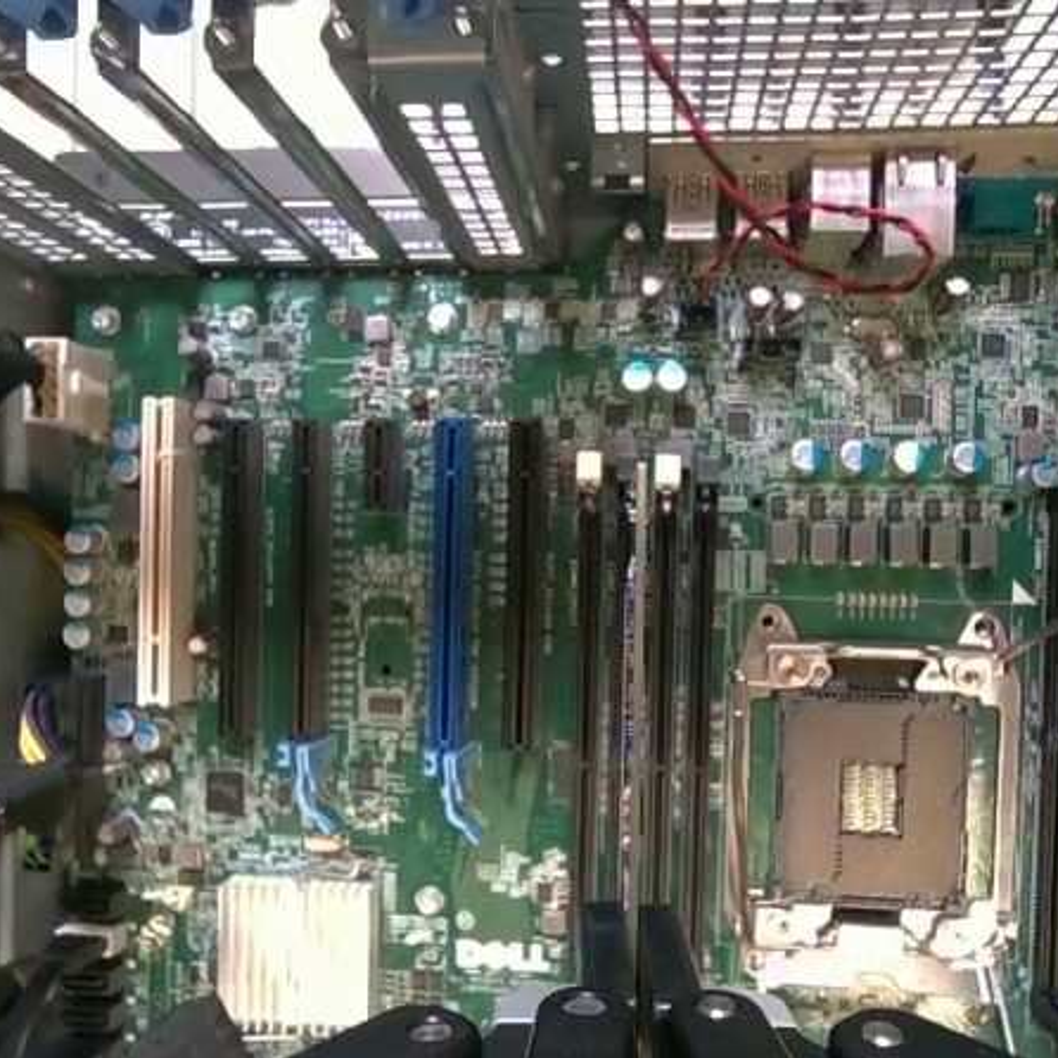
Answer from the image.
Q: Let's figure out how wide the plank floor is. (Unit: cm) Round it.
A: I can't tell, because I don't see any plank floor.
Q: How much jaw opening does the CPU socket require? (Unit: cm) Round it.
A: 8 cm
